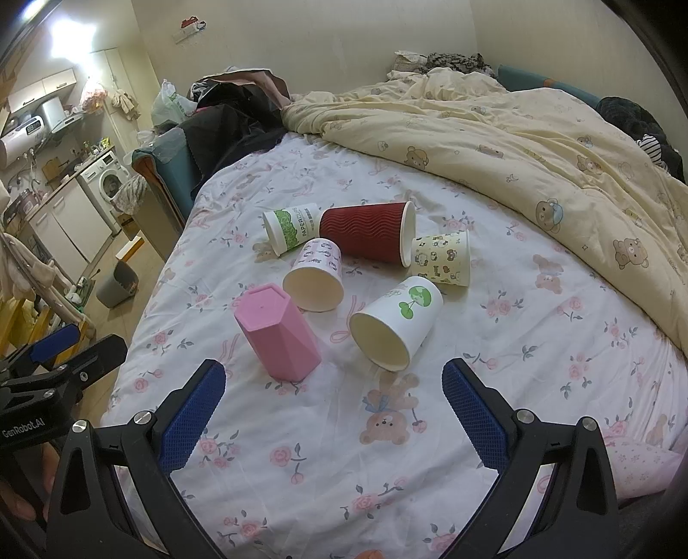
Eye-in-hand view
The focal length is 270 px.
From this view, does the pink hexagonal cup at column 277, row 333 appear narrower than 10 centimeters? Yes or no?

Yes

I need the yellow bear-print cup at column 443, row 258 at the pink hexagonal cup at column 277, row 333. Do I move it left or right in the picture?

Left

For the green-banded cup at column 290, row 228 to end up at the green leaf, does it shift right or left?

Right

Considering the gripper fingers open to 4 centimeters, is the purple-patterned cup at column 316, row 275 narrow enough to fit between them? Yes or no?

No

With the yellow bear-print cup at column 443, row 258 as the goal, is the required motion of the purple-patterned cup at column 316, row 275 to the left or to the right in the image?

Right

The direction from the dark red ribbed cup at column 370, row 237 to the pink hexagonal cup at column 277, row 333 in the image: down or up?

Down

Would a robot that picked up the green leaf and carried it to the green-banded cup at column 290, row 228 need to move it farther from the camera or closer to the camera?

Farther

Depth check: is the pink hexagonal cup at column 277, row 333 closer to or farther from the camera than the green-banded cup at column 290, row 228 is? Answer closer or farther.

Closer

